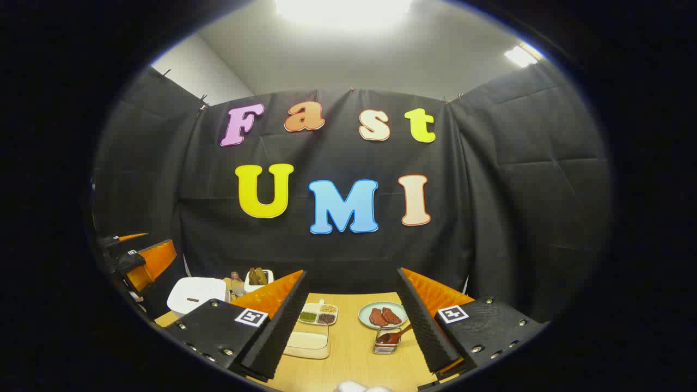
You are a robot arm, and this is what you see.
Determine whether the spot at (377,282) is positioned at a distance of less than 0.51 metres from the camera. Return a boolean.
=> false
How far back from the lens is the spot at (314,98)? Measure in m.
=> 0.889 metres
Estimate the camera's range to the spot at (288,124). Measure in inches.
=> 33.4 inches
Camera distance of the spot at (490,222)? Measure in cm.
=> 66.5 centimetres
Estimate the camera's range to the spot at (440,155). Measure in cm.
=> 92.2 centimetres
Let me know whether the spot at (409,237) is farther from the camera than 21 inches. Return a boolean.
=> true
